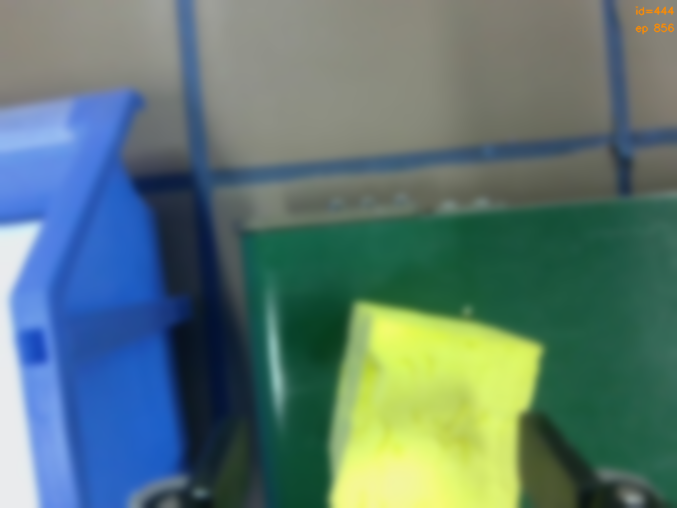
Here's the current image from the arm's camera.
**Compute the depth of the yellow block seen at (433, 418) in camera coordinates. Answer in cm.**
Roughly 16.3 centimetres.

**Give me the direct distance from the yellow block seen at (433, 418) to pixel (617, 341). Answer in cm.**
Somewhere around 10.3 centimetres.

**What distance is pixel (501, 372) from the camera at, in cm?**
The camera is 16.4 centimetres from pixel (501, 372).

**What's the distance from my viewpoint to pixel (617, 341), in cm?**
I'd estimate 21.2 centimetres.

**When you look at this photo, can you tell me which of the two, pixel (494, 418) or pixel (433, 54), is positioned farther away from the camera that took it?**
Pixel (433, 54), it's more distant.

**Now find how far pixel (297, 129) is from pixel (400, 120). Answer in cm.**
It comes to 5.9 centimetres.

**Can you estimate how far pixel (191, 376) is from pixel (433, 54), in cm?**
~23.1 centimetres

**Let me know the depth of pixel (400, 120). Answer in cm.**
Somewhere near 28.2 centimetres.

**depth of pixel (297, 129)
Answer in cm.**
Looks like 28.3 centimetres.

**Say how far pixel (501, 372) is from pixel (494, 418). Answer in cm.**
About 1.6 centimetres, straight-line.

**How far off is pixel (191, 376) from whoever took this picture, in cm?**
Estimated at 28.1 centimetres.

